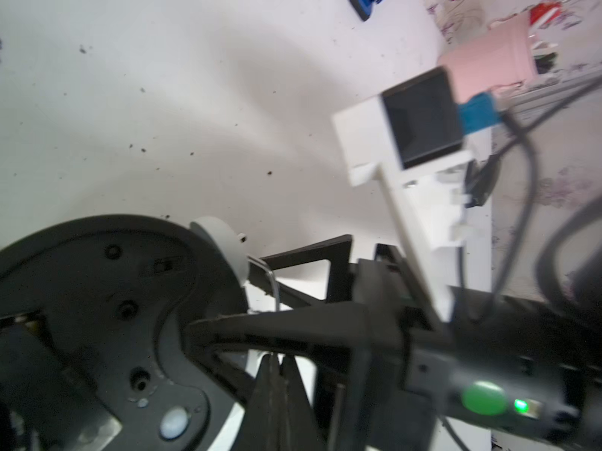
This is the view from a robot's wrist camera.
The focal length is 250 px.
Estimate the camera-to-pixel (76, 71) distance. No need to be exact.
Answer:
Roughly 5 inches.
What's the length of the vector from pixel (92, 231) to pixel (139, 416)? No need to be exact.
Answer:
Roughly 3 inches.
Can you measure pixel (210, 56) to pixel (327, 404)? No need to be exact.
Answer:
Roughly 8 inches.
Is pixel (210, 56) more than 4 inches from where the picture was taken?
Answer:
Yes.
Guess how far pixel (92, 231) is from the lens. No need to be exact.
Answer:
Roughly 4 inches.
